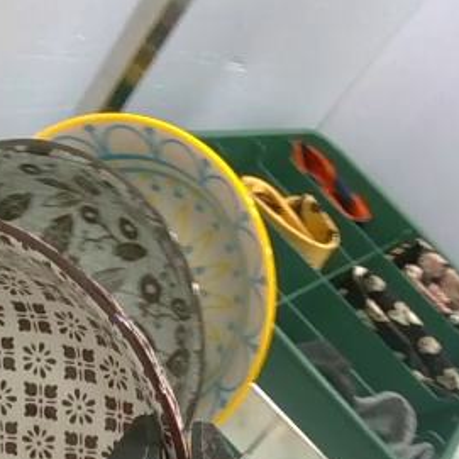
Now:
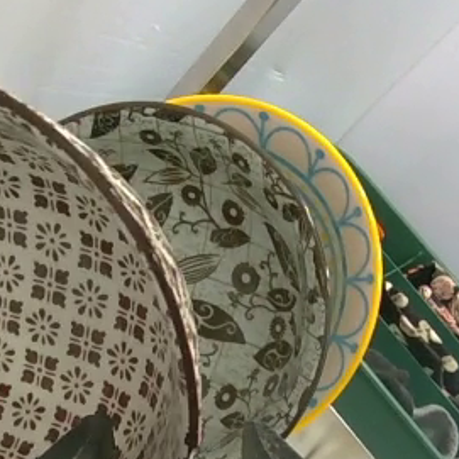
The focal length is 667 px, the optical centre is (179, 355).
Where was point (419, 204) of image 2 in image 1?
[405, 181]
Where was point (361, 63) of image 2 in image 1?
[328, 44]
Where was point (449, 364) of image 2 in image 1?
[429, 346]
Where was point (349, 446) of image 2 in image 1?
[289, 442]
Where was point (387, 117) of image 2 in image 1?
[366, 95]
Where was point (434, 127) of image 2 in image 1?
[414, 101]
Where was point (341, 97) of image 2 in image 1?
[313, 80]
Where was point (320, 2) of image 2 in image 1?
out of view
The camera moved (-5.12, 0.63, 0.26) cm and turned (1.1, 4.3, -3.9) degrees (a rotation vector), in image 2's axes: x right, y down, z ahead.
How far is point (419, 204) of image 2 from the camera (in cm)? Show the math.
In image 1: (405, 181)
Lens distortion: small
Corrected for the turn = (405, 181) rotated by (-1.1, -4.3, 3.9) degrees = (360, 212)
Disparity in x = 360 − 419 = -59 px
Pixels from centre = 360 − 179 = 181 px
Depth = (focal length × move right − pixels from centre × move ahead) ÷ disparity = (667 × (-5.12) − 181 × 0.26) ÷ (-59) = (-3415.04 − 47.06) ÷ (-59) = -3462.1 ÷ (-59) = 58.7 cm
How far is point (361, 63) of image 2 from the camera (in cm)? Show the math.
In image 1: (328, 44)
Lens distortion: small
Corrected for the turn = (328, 44) rotated by (-1.1, -4.3, 3.9) degrees = (295, 73)
Disparity in x = 295 − 361 = -66 px
Pixels from centre = 295 − 179 = 116 px
Depth = (focal length × move right − pixels from centre × move ahead) ÷ disparity = (667 × (-5.12) − 116 × 0.26) ÷ (-66) = (-3415.04 − 30.16) ÷ (-66) = -3445.2 ÷ (-66) = 52.2 cm
